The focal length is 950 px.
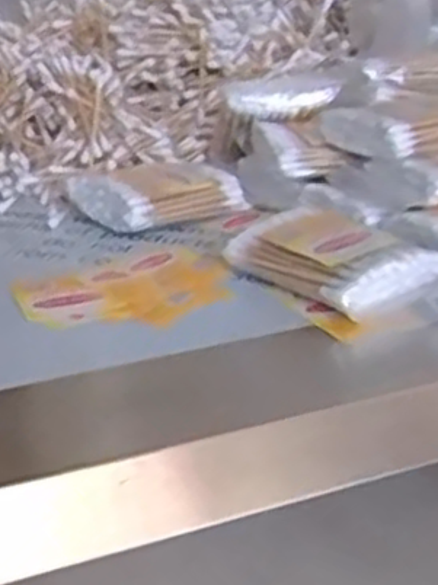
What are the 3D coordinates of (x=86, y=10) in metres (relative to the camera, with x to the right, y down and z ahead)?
(-0.088, -0.186, 0.632)

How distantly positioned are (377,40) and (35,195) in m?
0.262

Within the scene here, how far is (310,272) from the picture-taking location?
37.0 centimetres

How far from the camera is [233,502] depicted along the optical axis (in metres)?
0.295

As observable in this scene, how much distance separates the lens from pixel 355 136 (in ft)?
1.506

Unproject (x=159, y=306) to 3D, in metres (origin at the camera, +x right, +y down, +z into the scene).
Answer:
(-0.023, 0.005, 0.369)

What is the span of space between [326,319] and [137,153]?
20.6 centimetres

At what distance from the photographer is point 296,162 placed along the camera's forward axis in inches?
18.86

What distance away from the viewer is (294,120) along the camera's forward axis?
0.510m

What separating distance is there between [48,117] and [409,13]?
222 mm

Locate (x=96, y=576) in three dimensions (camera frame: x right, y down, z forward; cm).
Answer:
(-10.9, 25.5, 83.9)

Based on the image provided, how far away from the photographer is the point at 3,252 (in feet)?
1.957

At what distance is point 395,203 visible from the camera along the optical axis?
440 mm

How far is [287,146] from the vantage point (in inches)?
18.87

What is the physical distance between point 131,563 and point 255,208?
47.8 cm

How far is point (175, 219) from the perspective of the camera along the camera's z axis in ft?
1.515
